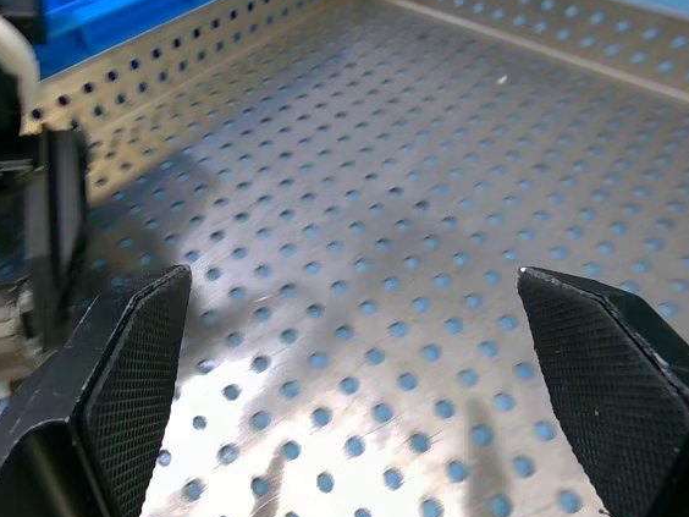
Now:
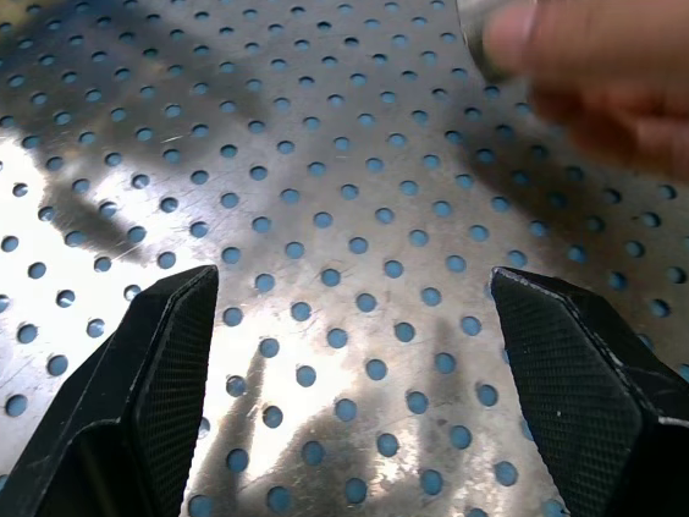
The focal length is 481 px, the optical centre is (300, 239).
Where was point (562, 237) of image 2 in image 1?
hidden
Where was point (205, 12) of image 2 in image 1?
[288, 181]
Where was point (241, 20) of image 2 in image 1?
[320, 187]
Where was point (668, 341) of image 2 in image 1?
out of view
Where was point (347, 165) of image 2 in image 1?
[427, 327]
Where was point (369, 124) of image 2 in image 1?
[444, 286]
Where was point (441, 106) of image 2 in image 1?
[510, 268]
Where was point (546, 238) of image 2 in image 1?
hidden
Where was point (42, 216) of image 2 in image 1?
hidden
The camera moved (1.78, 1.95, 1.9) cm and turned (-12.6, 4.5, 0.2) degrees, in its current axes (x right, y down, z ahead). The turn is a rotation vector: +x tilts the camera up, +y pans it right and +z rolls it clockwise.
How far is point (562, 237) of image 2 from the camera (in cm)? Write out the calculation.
Same point in image 1: hidden, so can't triangulate
Depth by eye ≈ 16.4 cm
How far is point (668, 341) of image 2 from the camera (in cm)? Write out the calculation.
Same point in image 1: out of view, so can't triangulate
Depth by eye ≈ 14.8 cm
